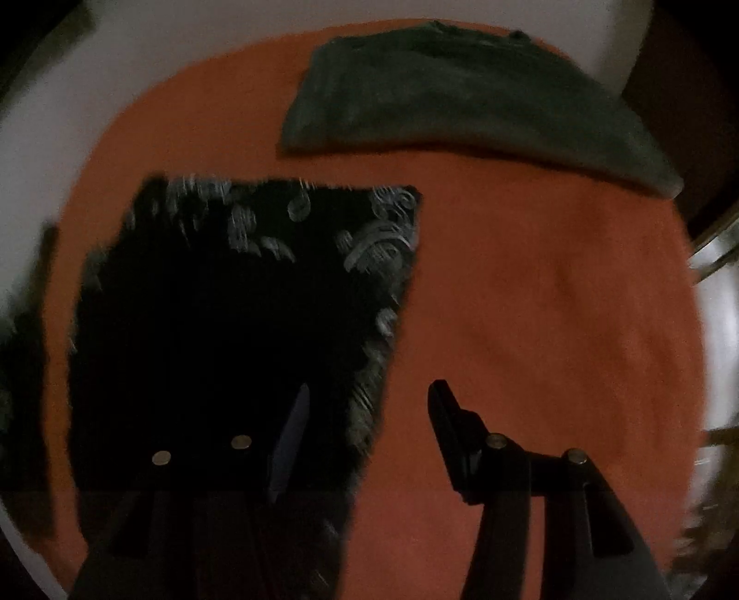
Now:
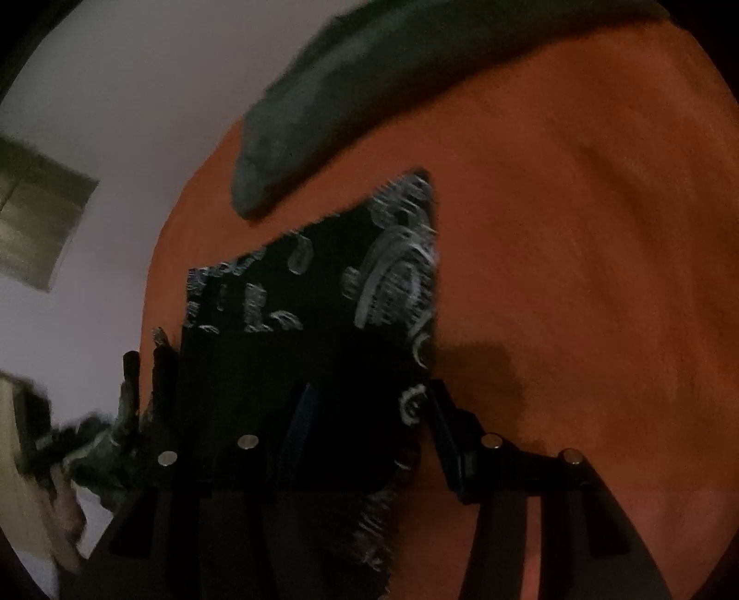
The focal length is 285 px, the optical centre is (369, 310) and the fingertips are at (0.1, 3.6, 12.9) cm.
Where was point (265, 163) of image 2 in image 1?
[340, 118]
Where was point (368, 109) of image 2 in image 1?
[429, 134]
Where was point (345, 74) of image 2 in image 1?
[439, 100]
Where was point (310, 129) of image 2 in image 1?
[394, 122]
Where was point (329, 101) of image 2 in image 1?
[416, 110]
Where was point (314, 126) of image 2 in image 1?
[398, 122]
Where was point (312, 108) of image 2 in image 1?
[402, 106]
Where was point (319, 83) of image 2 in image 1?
[419, 92]
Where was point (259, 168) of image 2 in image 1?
[330, 118]
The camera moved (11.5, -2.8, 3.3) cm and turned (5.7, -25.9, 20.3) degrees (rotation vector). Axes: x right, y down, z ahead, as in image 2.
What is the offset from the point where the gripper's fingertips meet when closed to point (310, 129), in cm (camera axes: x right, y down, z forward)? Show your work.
In image 1: (394, 122)
Lens distortion: significant, but it mostly cancels in the depth
With the camera's turn undone = (394, 122) rotated by (-5.7, 25.9, -20.3) degrees = (460, 125)
Disparity in x = 460 - 310 = 150 px
Pixels from centre = 460 - 369 = 91 px
Depth = (focal length × move right - pixels from centre × move ahead) / disparity = (285 × 11.5 - 91 × 3.3) / 150 = (3277.5 - 300.3) / 150 = 2977.2 / 150 = 19.8 cm
Right of the camera ≈ -4.9 cm
Down from the camera ≈ -14.9 cm
From the fingertips = (right, down, depth) - fingertips = (-4.9, -14.9, 19.8) - (0.1, 3.6, 12.9) = (-5.0, -18.5, 6.9) cm
If I closed now, would that point be between the fingertips? no
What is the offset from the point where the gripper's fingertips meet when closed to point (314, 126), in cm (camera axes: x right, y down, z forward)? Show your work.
In image 1: (398, 122)
Lens distortion: significant, but it mostly cancels in the depth
With the camera's turn undone = (398, 122) rotated by (-5.7, 25.9, -20.3) degrees = (464, 123)
Disparity in x = 464 - 314 = 150 px
Pixels from centre = 464 - 369 = 95 px
Depth = (focal length × move right - pixels from centre × move ahead) / disparity = (285 × 11.5 - 95 × 3.3) / 150 = (3277.5 - 313.5) / 150 = 2964 / 150 = 19.8 cm
Right of the camera ≈ -4.6 cm
Down from the camera ≈ -15.3 cm
From the fingertips = (right, down, depth) - fingertips = (-4.6, -15.3, 19.8) - (0.1, 3.6, 12.9) = (-4.7, -18.9, 6.9) cm
If I closed now, would that point be between the fingertips? no
